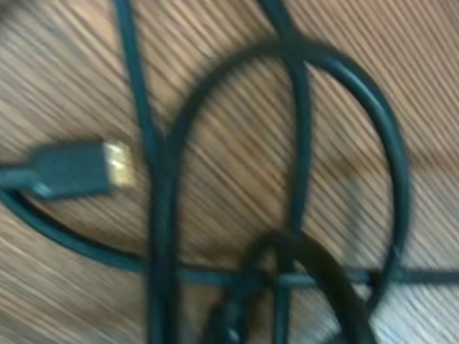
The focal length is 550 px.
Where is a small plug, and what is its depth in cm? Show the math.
Location: (78, 168)
Endpoints: (32, 174), (132, 163)
Apparent size = √((132 - 32)² + (174 - 163)²) = 101 px
Real size ≈ 2.8 cm
Depth = focal length · real size / apparent size = 550 · 2.8 / 101 = 15.2 cm
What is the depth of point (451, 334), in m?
0.217
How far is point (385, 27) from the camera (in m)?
0.161
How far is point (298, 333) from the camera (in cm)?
19.7
